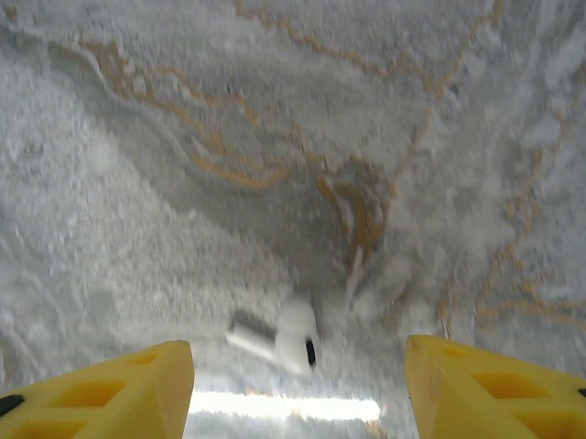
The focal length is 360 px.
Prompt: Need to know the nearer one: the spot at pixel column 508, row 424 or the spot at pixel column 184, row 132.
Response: spot at pixel column 508, row 424

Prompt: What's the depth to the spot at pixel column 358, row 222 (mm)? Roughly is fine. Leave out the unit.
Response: 119

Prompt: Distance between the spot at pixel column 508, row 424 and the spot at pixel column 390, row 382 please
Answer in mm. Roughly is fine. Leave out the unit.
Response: 72

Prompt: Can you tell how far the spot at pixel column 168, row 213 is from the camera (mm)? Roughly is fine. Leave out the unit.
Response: 127

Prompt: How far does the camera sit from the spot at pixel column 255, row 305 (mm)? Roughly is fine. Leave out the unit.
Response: 126

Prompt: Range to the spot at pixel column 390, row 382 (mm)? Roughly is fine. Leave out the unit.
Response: 122

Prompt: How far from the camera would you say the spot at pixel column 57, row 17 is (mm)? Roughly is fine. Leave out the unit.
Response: 125

